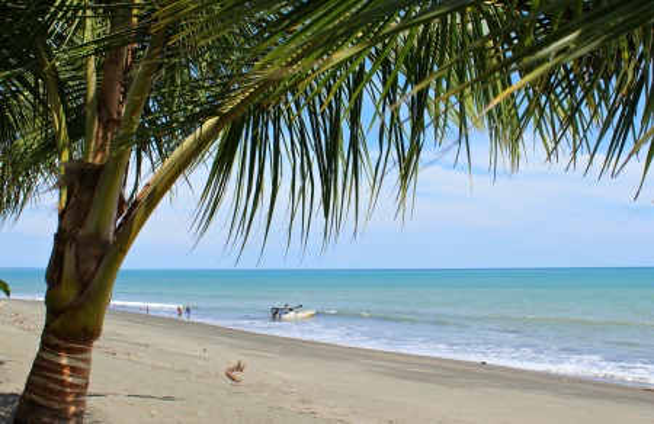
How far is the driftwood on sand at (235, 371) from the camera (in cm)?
1080.9
